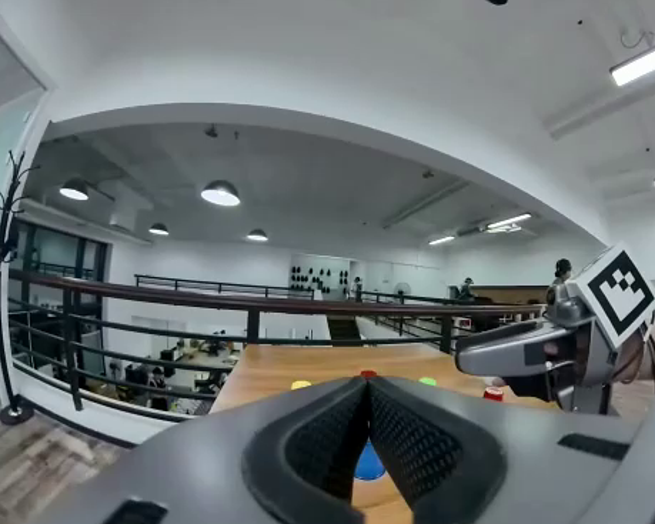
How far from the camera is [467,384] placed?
0.57 m

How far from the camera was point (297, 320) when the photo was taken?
633.3 centimetres

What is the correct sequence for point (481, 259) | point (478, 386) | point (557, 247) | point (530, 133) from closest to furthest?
point (478, 386)
point (530, 133)
point (557, 247)
point (481, 259)

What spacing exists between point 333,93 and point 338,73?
24.8 centimetres

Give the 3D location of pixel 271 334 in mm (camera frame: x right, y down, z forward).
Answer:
(-1643, 2078, 6058)

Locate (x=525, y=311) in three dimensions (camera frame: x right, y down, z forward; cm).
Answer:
(175.5, 44.0, 140.2)

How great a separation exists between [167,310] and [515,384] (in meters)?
7.21

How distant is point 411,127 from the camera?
1.33m

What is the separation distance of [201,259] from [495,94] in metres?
7.12

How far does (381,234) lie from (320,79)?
5.13 metres

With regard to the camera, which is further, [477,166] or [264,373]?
[477,166]

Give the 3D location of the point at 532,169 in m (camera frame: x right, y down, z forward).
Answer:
(2.185, -1.076, 1.617)

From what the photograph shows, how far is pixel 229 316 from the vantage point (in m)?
5.91

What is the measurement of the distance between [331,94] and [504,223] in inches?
187.31

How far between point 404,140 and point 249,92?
106.5cm

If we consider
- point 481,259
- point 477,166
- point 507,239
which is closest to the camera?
point 477,166

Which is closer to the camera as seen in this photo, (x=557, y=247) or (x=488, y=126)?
(x=488, y=126)

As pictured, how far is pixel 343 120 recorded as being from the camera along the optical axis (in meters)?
1.24

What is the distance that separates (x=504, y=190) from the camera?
1.58 m

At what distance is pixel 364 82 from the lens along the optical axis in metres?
1.33

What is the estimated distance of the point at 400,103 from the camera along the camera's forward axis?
4.447 ft

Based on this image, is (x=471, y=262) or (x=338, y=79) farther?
(x=471, y=262)

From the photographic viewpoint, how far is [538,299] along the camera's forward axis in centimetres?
338.8
